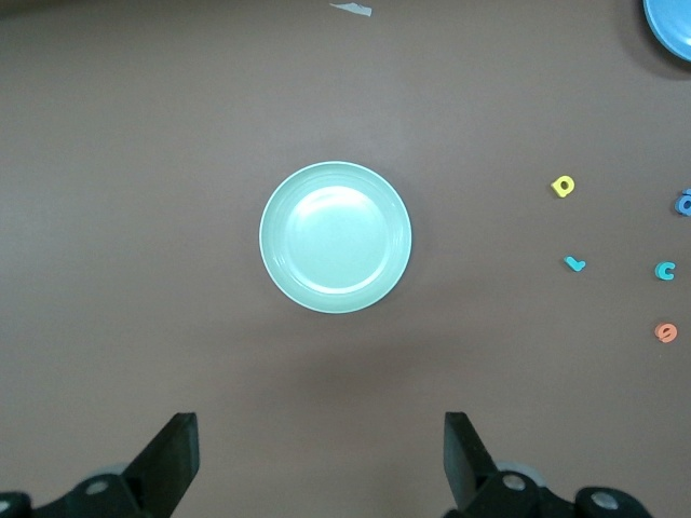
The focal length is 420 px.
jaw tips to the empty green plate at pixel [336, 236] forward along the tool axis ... 16 in.
